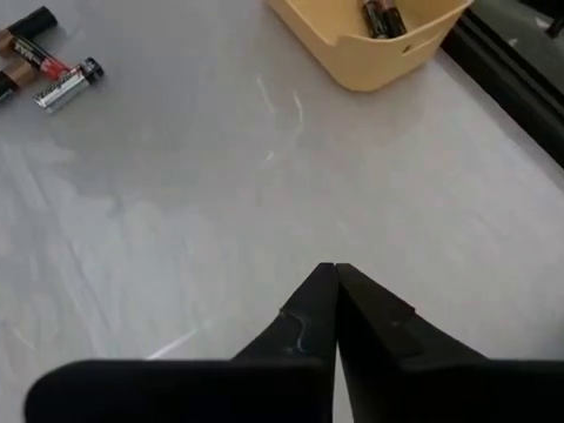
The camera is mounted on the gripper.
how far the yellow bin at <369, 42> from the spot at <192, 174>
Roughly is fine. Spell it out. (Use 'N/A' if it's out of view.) fourteen centimetres
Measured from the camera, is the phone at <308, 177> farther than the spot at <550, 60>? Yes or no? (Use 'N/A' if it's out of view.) N/A
